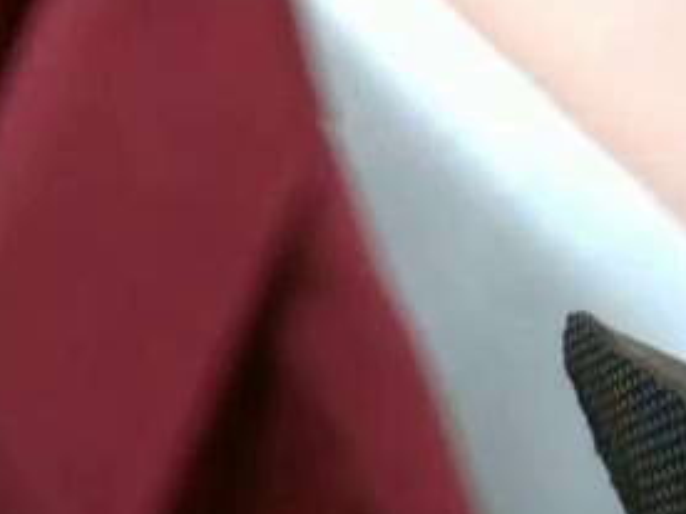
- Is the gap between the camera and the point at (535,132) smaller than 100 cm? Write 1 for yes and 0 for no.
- 1
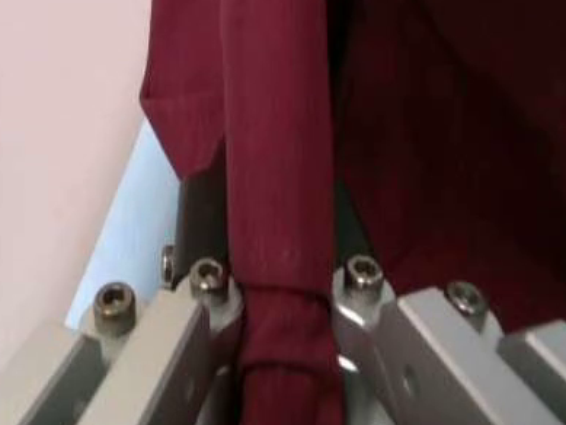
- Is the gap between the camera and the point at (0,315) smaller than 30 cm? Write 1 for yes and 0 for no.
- 0
